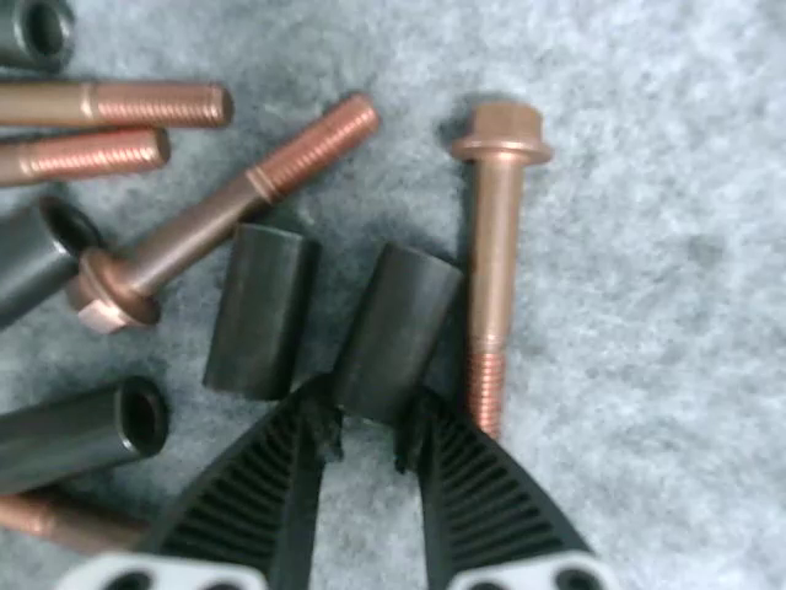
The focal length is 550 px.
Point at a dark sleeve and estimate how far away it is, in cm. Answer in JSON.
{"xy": [400, 322], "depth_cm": 10.5}
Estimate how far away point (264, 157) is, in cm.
11.9
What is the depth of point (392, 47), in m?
0.122
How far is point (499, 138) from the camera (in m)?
0.107
